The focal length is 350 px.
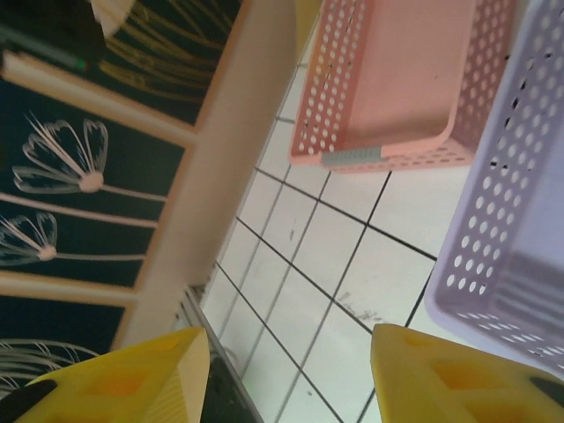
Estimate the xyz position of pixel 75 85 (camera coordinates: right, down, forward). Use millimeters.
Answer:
(-330, -208, 551)

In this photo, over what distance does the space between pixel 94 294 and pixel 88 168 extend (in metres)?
0.25

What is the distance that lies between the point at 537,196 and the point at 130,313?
720 millimetres

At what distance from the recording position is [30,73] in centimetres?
51.9

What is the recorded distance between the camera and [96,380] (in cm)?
6.8

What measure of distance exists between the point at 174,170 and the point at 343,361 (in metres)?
0.47

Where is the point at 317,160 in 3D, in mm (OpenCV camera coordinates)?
(39, -59, 379)

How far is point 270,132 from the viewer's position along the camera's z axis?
2.120 ft

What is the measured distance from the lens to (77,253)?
635 millimetres

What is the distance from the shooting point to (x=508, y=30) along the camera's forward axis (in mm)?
313

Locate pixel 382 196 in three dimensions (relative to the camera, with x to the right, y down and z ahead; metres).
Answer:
(0.116, -0.021, 0.402)

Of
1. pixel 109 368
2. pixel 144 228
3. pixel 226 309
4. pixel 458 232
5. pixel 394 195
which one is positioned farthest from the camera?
pixel 144 228

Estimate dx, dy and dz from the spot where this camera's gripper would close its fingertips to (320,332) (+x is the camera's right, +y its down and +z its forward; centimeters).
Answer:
(4.5, 10.9, 33.2)

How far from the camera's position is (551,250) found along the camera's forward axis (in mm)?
258

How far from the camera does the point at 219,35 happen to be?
630 millimetres

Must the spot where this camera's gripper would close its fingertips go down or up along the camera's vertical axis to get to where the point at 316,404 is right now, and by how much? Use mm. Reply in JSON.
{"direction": "down", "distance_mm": 185}

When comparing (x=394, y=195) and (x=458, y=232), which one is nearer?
(x=458, y=232)

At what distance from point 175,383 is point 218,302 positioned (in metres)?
0.60

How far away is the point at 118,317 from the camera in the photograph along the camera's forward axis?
714 millimetres

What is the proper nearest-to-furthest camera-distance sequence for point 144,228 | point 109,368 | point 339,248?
point 109,368 → point 339,248 → point 144,228

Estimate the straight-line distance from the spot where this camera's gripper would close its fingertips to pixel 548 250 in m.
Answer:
0.26

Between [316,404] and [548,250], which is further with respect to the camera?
[316,404]

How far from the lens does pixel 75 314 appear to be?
670 mm

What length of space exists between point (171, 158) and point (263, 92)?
225 mm

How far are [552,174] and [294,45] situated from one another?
56.1cm

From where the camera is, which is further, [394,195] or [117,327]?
[117,327]

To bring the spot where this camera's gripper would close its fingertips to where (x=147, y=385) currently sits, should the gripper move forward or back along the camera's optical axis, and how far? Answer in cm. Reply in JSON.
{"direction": "back", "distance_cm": 3.0}
